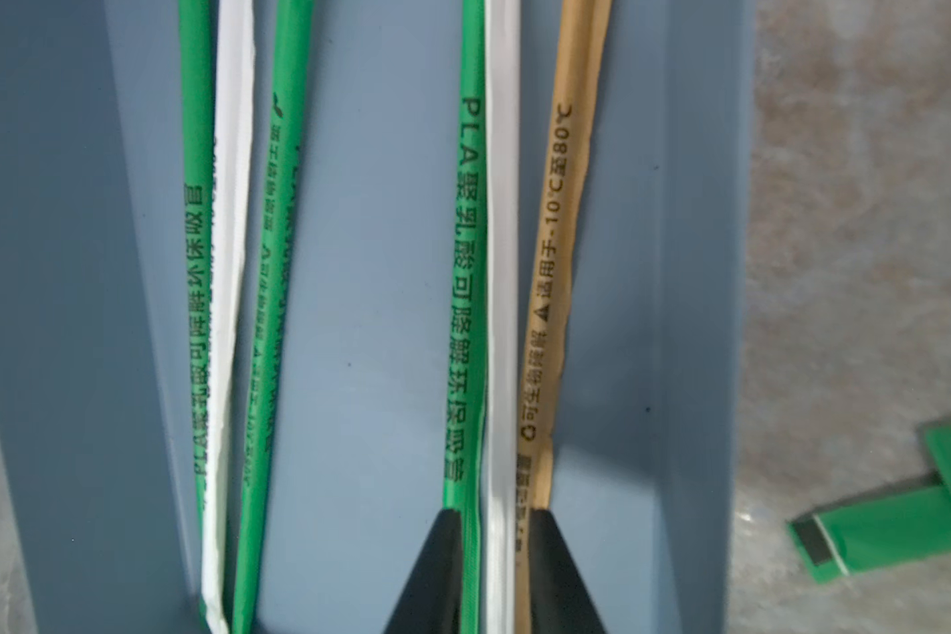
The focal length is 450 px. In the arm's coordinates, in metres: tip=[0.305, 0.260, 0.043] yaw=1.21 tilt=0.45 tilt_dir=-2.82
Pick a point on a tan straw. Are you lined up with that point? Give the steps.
Tan straw: at (574, 154)
Where the gripper would land: (535, 474)
Error right in the image ≈ 0.008 m
Error up in the image ≈ 0.076 m
Image right, in the arm's axes = (cos(yaw), sin(yaw)) = (cos(1.21), sin(1.21)) = (0.353, 0.936)
Image up, in the arm's axes = (-sin(yaw), cos(yaw)) = (-0.936, 0.353)
Move = error right × image right + error up × image up = 0.008 × (0.353, 0.936) + 0.076 × (-0.936, 0.353) = (-0.068, 0.034) m
Goal = tip + move = (0.305, 0.260) + (-0.068, 0.034) = (0.237, 0.294) m
Distance to move = √((-0.068)² + 0.034²) = 0.076 m
Lined up (within 0.02 m)? 0.076 ≥ 0.02, so no
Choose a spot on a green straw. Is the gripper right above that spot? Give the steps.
Green straw: at (472, 225)
Where the gripper would land: (535, 474)
Error right in the image ≈ -0.015 m
Error up in the image ≈ 0.060 m
Image right, in the arm's axes = (cos(yaw), sin(yaw)) = (cos(1.21), sin(1.21)) = (0.353, 0.936)
Image up, in the arm's axes = (-sin(yaw), cos(yaw)) = (-0.936, 0.353)
Move = error right × image right + error up × image up = -0.015 × (0.353, 0.936) + 0.060 × (-0.936, 0.353) = (-0.061, 0.007) m
Goal = tip + move = (0.305, 0.260) + (-0.061, 0.007) = (0.244, 0.267) m
Distance to move = √((-0.061)² + 0.007²) = 0.061 m
Lined up (within 0.02 m)? 0.061 ≥ 0.02, so no
